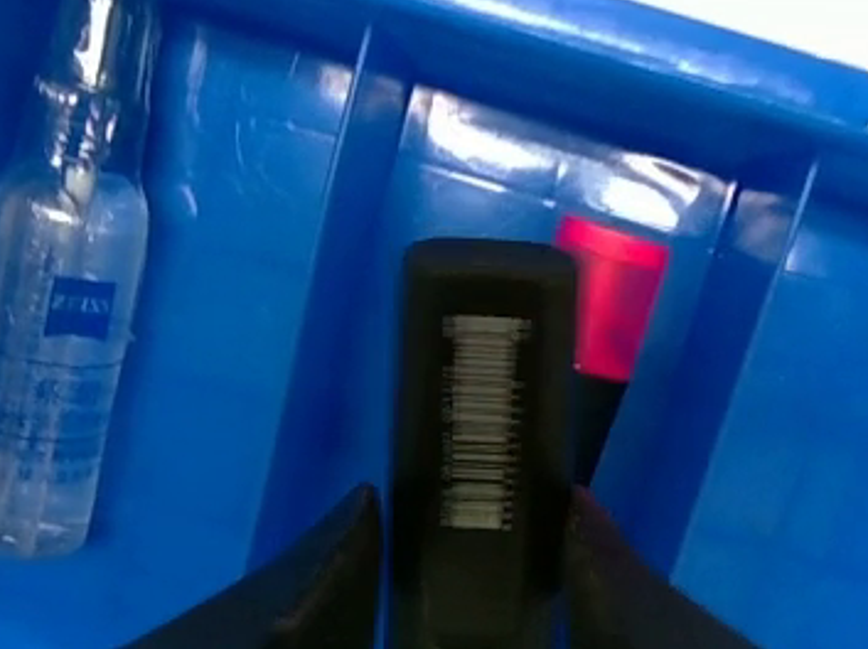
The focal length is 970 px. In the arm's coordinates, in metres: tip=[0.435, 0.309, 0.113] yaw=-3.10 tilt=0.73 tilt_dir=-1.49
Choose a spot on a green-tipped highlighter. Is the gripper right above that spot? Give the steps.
Green-tipped highlighter: pixel (480, 463)
Going straight down, the gripper lands at: (471, 510)
Gap right in the image ≈ 0.002 m
Gap up in the image ≈ 0.009 m
Image right, in the arm's axes = (cos(yaw), sin(yaw)) = (cos(-3.10), sin(-3.10)) = (-0.999, -0.042)
Image up, in the arm's axes = (-sin(yaw), cos(yaw)) = (0.042, -0.999)
Move = gap right × image right + gap up × image up = 0.002 × (-0.999, -0.042) + 0.009 × (0.042, -0.999) = (-0.002, -0.009) m
Target = tip + move = (0.435, 0.309) + (-0.002, -0.009) = (0.433, 0.300) m
Distance to move = √((-0.002)² + (-0.009)²) = 0.009 m
Lined up (within 0.02 m)? 0.009 < 0.02, so yes
